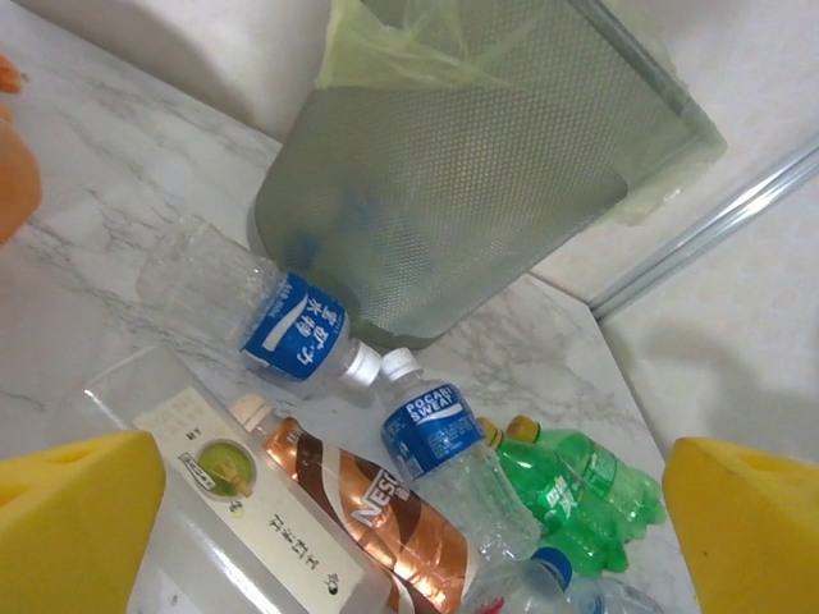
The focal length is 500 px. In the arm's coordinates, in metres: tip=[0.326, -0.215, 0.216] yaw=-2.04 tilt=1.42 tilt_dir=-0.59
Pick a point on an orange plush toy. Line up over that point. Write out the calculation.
Orange plush toy: at (21, 192)
Spot straight below the gripper: below the picture
Offset right in the picture: about -0.132 m
Offset up in the picture: about 0.161 m
Picture right, in the arm's axes = (cos(yaw), sin(yaw)) = (cos(-2.04), sin(-2.04)) = (-0.452, -0.892)
Picture up, in the arm's axes = (-sin(yaw), cos(yaw)) = (0.892, -0.452)
Move = offset right * picture right + offset up * picture up = -0.132 * (-0.452, -0.892) + 0.161 * (0.892, -0.452) = (0.203, 0.045) m
New position = tip + move = (0.326, -0.215) + (0.203, 0.045) = (0.529, -0.170) m
Length of the move = sqrt(0.203^2 + 0.045^2) = 0.208 m
Already lined up (within 0.02 m)? 0.208 >= 0.02, so no
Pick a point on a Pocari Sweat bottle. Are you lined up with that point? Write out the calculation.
Pocari Sweat bottle: at (430, 431)
Spot straight below the gripper: below the picture
Offset right in the picture: about 0.131 m
Offset up in the picture: about 0.146 m
Picture right, in the arm's axes = (cos(yaw), sin(yaw)) = (cos(-2.04), sin(-2.04)) = (-0.452, -0.892)
Picture up, in the arm's axes = (-sin(yaw), cos(yaw)) = (0.892, -0.452)
Move = offset right * picture right + offset up * picture up = 0.131 * (-0.452, -0.892) + 0.146 * (0.892, -0.452) = (0.071, -0.183) m
New position = tip + move = (0.326, -0.215) + (0.071, -0.183) = (0.397, -0.398) m
Length of the move = sqrt(0.071^2 + (-0.183)^2) = 0.196 m
Lined up (within 0.02 m)? 0.196 >= 0.02, so no
